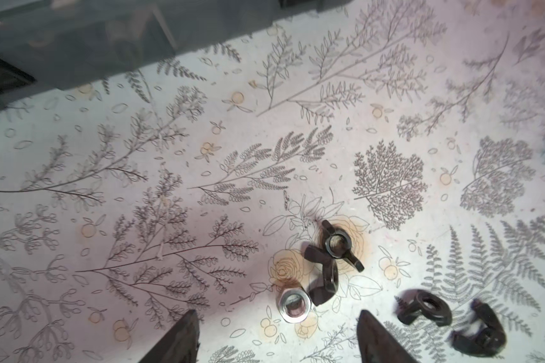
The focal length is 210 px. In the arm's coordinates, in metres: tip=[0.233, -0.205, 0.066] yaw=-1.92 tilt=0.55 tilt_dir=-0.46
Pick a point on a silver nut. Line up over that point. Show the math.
Silver nut: pixel (294, 304)
Where the gripper would land: (271, 282)
Offset right in the picture ≈ 0.017 m
Offset up in the picture ≈ -0.015 m
Picture right, in the arm's axes = (cos(yaw), sin(yaw)) = (cos(-1.92), sin(-1.92)) = (-0.342, -0.940)
Picture up, in the arm's axes = (-sin(yaw), cos(yaw)) = (0.940, -0.342)
Move = offset right · picture right + offset up · picture up = 0.017 · (-0.342, -0.940) + (-0.015) · (0.940, -0.342) = (-0.020, -0.011) m
Goal = tip + move = (0.233, -0.205) + (-0.020, -0.011) = (0.213, -0.216) m
Length of the move = √((-0.020)² + (-0.011)²) = 0.023 m
Lined up before moving (within 0.02 m)? 0.023 ≥ 0.02, so no
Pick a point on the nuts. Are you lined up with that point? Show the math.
Nuts: pixel (338, 244)
Where the gripper would land: (271, 282)
Offset right in the picture ≈ 0.048 m
Offset up in the picture ≈ 0.025 m
Picture right, in the arm's axes = (cos(yaw), sin(yaw)) = (cos(-1.92), sin(-1.92)) = (-0.342, -0.940)
Picture up, in the arm's axes = (-sin(yaw), cos(yaw)) = (0.940, -0.342)
Move = offset right · picture right + offset up · picture up = 0.048 · (-0.342, -0.940) + 0.025 · (0.940, -0.342) = (0.007, -0.054) m
Goal = tip + move = (0.233, -0.205) + (0.007, -0.054) = (0.240, -0.259) m
Length of the move = √(0.007² + (-0.054)²) = 0.054 m
Lined up (within 0.02 m)? 0.054 ≥ 0.02, so no
